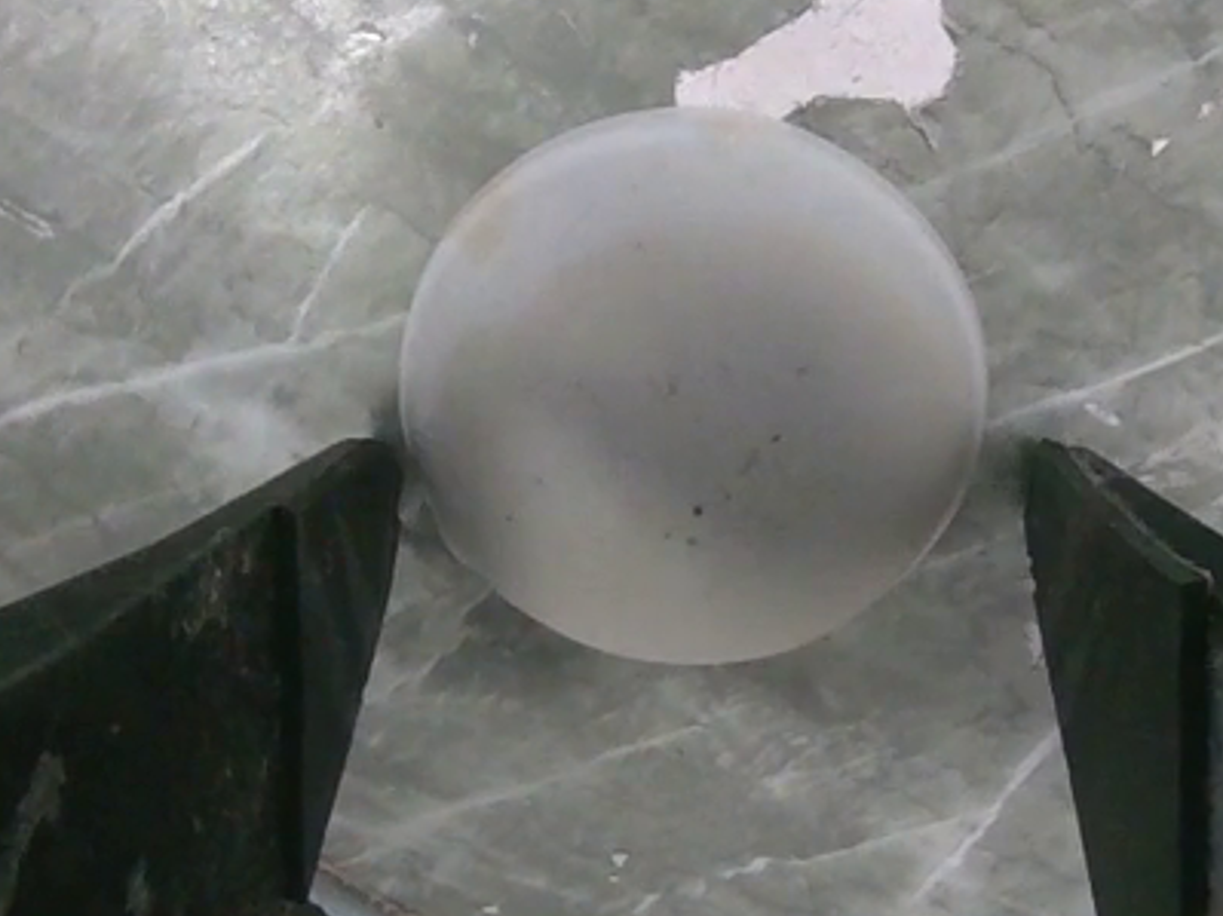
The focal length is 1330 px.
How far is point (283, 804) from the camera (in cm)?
11.6
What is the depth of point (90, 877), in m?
0.083
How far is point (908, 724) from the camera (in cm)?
16.7
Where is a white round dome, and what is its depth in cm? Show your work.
Position in the image: (697, 387)
Endpoints: (403, 387), (985, 387)
Span in the image = 985 - 403 = 582 px
Physical span ~ 6.4 cm
Depth = focal length * physical span / span in the image = 1330 * 6.4 / 582 = 14.6 cm
